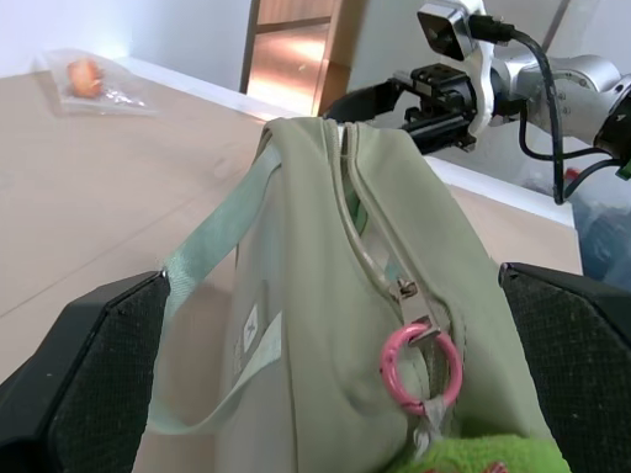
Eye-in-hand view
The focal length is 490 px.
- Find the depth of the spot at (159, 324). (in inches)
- Maybe 4 inches.
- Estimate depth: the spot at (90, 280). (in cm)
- Close to 34 centimetres.
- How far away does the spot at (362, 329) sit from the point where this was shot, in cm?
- Looks like 14 centimetres.
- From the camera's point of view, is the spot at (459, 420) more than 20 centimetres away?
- No.
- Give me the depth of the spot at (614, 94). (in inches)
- It's roughly 14 inches from the lens.
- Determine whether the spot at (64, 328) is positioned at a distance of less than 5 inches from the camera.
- Yes.
